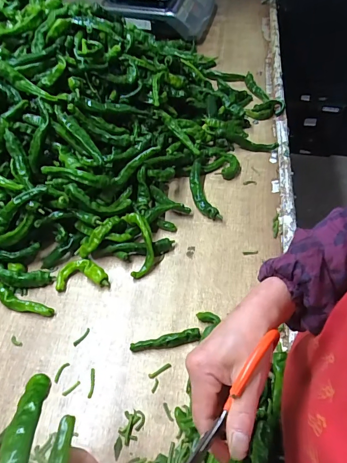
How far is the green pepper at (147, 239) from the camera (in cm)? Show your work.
Edges: (135, 212), (144, 275)
Actual size: about 11.3 cm
Apparent size = sqrt((144 - 135)^2 + (275 - 212)^2) = 64 px
Focal length: about 350 px
Depth = focal length * actual size / apparent size = 350 * 11.3 / 64 = 61.8 cm
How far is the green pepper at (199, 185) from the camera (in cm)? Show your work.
Edges: (194, 160), (217, 220)
Actual size: about 13.3 cm
Apparent size = sqrt((217 - 194)^2 + (220 - 160)^2) = 64 px
Depth = focal length * actual size / apparent size = 350 * 13.3 / 64 = 72.7 cm
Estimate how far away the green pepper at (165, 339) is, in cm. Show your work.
Edges: (130, 350), (200, 333)
Actual size: about 11.0 cm
Apparent size = sqrt((200 - 130)^2 + (350 - 333)^2) = 72 px
Depth = focal length * actual size / apparent size = 350 * 11.0 / 72 = 53.5 cm
